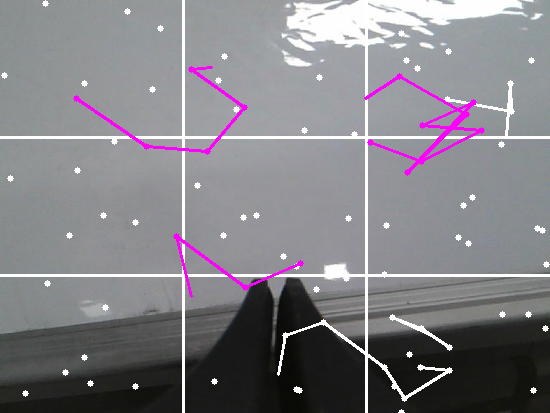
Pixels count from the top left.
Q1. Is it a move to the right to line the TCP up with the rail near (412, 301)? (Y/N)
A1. Y.

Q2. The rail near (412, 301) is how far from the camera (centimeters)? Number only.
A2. 16.3

